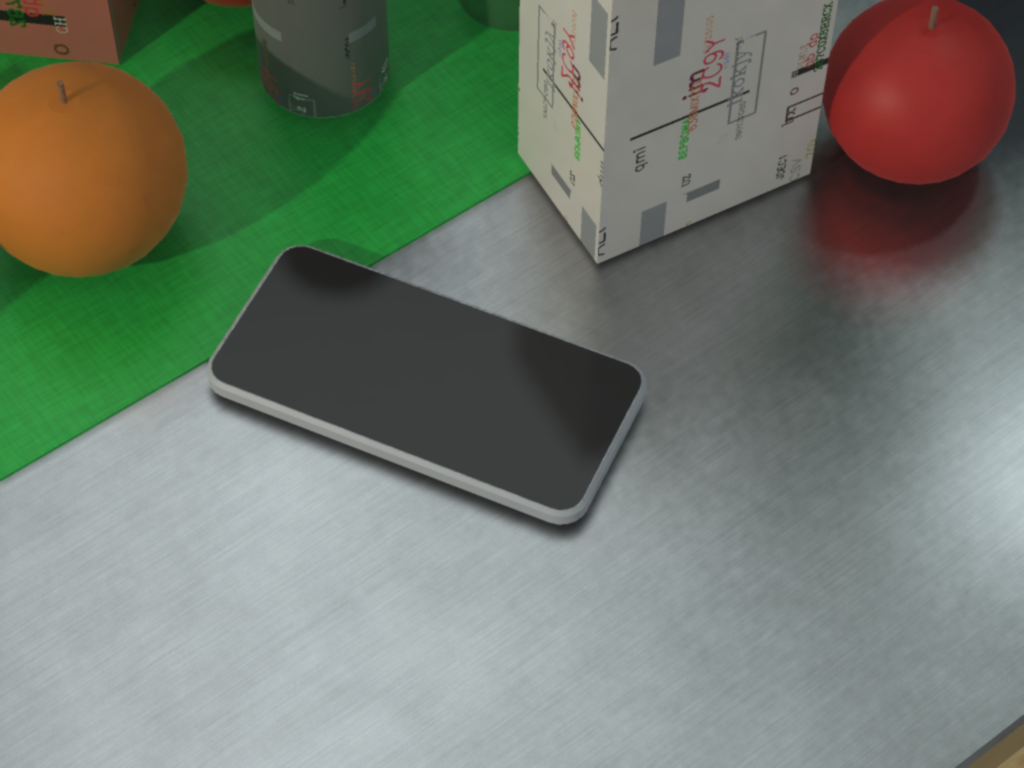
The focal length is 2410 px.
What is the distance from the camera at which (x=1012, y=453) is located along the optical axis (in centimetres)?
88.6

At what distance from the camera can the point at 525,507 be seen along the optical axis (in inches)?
33.95

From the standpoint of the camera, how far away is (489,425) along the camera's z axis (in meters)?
0.880

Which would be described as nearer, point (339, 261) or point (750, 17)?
point (750, 17)

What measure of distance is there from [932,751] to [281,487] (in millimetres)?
249

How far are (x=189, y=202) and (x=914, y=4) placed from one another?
0.293 m

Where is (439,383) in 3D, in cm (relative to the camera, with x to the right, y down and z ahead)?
(-2.7, 0.0, 89.0)

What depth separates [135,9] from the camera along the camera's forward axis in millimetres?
1010

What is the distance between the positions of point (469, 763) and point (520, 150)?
0.268 meters

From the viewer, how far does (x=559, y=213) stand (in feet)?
3.120

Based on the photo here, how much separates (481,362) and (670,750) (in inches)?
6.63

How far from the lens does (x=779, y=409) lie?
89.7cm

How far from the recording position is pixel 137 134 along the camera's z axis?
88.3 centimetres

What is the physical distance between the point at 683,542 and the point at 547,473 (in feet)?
0.179

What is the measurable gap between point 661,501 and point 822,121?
7.79 inches

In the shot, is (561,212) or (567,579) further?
(561,212)

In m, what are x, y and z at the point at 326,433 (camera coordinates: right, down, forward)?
(-0.068, 0.018, 0.883)

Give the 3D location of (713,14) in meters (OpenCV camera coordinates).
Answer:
(0.071, -0.130, 0.851)

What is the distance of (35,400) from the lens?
2.936ft

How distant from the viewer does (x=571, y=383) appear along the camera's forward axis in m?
0.891
